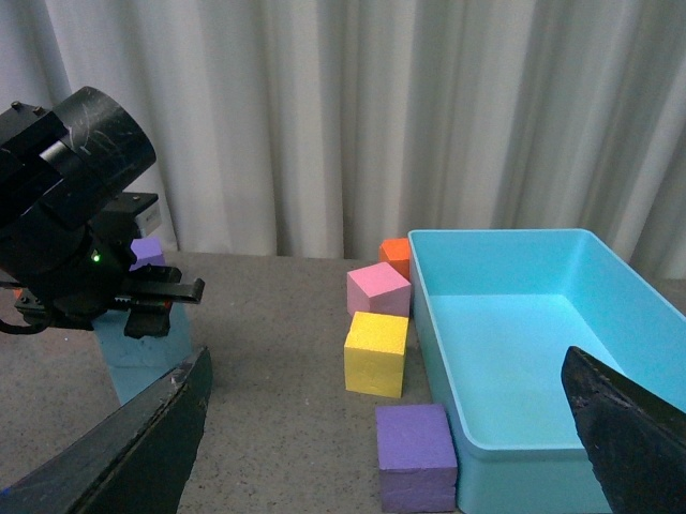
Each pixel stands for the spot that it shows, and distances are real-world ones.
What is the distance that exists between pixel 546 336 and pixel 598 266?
0.363 feet

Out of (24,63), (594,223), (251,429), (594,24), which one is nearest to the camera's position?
(251,429)

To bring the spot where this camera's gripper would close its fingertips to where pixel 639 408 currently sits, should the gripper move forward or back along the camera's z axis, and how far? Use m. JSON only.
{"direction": "back", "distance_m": 0.023}

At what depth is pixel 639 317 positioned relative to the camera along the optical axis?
1.483 ft

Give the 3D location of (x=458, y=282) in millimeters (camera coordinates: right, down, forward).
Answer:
(160, 28, 596)

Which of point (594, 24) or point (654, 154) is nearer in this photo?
point (594, 24)

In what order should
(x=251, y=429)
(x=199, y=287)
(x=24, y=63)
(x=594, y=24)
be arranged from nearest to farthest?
(x=199, y=287) < (x=251, y=429) < (x=594, y=24) < (x=24, y=63)

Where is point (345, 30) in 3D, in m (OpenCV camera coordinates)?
(0.003, -0.309, 0.565)

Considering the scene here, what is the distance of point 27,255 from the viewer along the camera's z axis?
0.261 meters

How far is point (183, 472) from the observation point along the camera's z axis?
8.6 cm

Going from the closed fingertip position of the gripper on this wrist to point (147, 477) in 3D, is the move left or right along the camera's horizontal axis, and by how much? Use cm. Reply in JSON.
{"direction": "left", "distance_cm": 4.2}

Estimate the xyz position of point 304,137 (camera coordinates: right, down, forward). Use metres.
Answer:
(-0.055, -0.176, 0.603)

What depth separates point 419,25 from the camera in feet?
1.752

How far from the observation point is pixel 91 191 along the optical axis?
0.260 metres

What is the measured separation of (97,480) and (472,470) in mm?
296

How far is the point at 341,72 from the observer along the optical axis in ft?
1.915

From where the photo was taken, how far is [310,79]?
0.558m

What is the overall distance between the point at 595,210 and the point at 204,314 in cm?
60.2

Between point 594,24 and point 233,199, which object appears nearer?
point 594,24

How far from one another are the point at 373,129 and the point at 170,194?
339 mm

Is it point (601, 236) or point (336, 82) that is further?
point (601, 236)

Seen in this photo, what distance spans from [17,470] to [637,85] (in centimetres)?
82.9

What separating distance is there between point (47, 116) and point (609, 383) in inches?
11.43

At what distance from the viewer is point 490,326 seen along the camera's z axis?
545 millimetres

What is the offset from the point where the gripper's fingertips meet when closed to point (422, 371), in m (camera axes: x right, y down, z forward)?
(0.081, 0.099, 0.376)

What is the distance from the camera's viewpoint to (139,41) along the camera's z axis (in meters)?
0.569

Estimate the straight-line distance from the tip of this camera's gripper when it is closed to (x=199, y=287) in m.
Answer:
0.265
